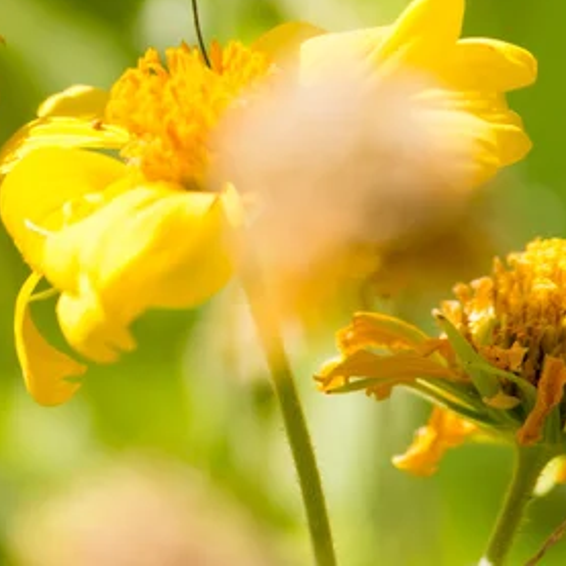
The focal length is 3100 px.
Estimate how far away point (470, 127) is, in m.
0.252
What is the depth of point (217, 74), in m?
0.273
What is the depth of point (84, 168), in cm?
26.6
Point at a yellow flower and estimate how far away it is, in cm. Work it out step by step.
Position in the image: (162, 178)
Edges: (23, 256), (505, 43)
Size in pixels = sqrt((505 - 23)**2 + (256 - 43)**2) = 527 px
Real size ~ 4.4 cm
Distance from the camera = focal length * real size / size in pixels = 3100 * 4.4 / 527 = 25.9 cm
